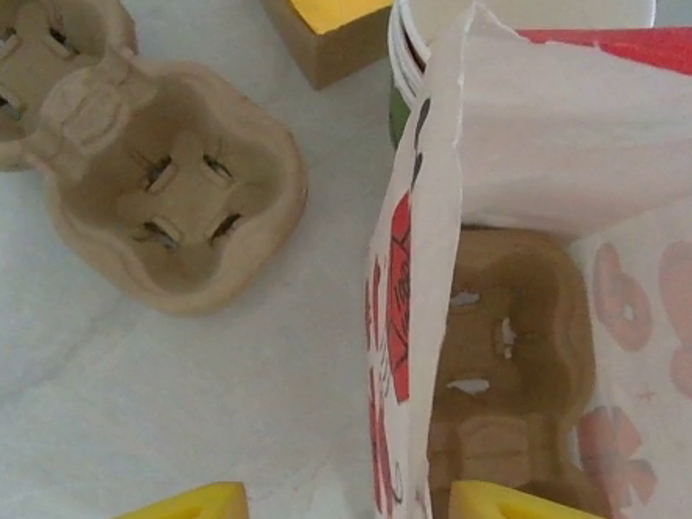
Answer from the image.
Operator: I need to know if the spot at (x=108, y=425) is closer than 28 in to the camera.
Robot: yes
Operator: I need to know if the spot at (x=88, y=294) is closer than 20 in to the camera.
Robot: yes
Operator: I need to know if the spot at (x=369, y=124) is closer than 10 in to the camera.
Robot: no
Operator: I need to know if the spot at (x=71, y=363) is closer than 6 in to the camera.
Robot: no
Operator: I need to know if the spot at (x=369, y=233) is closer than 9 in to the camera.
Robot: no
